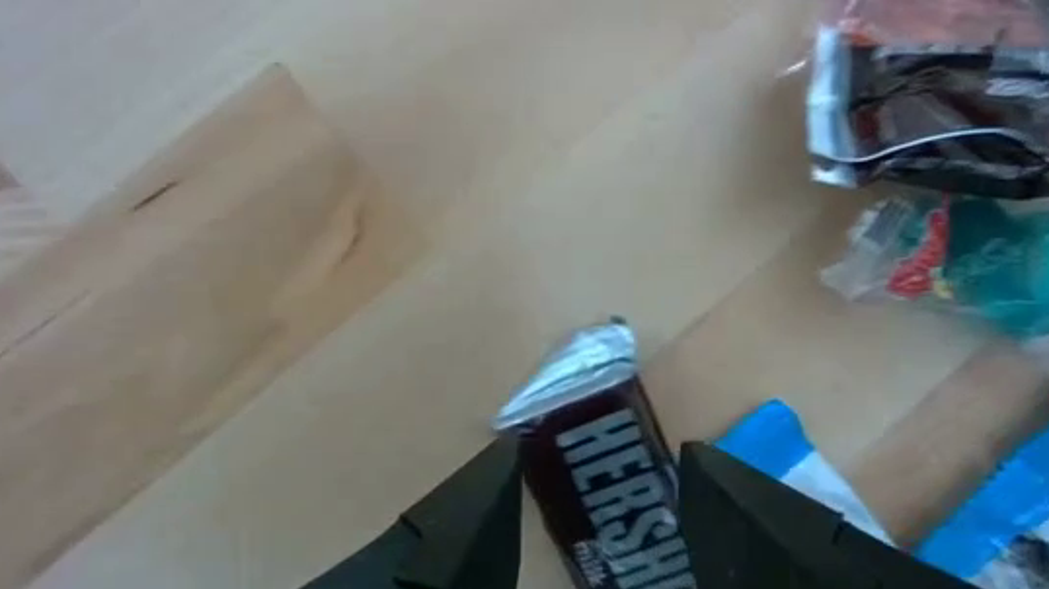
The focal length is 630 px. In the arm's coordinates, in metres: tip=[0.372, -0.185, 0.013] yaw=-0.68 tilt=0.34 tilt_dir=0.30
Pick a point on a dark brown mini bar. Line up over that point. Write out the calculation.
Dark brown mini bar: pixel (603, 511)
Where the gripper would land: (598, 462)
Error right in the image ≈ 0.001 m
Error up in the image ≈ -0.009 m
Image right, in the arm's axes = (cos(yaw), sin(yaw)) = (cos(-0.68), sin(-0.68)) = (0.778, -0.629)
Image up, in the arm's axes = (-sin(yaw), cos(yaw)) = (0.629, 0.778)
Move = error right × image right + error up × image up = 0.001 × (0.778, -0.629) + (-0.009) × (0.629, 0.778) = (-0.005, -0.008) m
New position = tip + move = (0.372, -0.185) + (-0.005, -0.008) = (0.367, -0.193) m
Length of the move = √((-0.005)² + (-0.008)²) = 0.009 m
Already lined up (within 0.02 m)? 0.009 < 0.02, so yes
